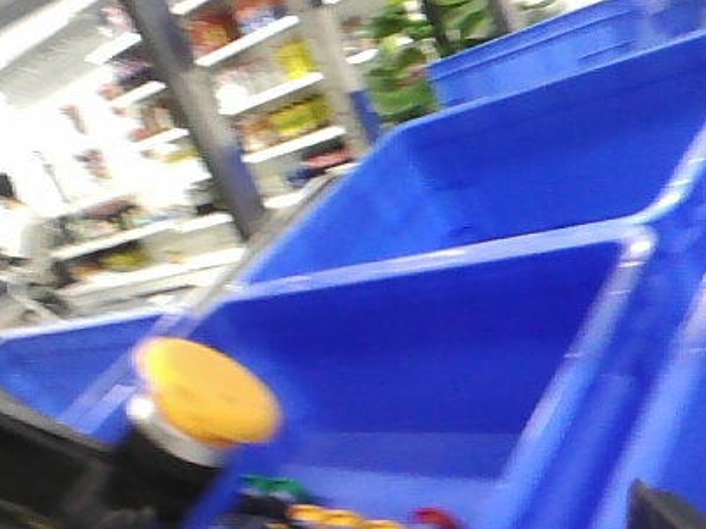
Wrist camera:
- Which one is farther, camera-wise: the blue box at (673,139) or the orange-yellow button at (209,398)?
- the blue box
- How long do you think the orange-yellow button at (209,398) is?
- 39 millimetres
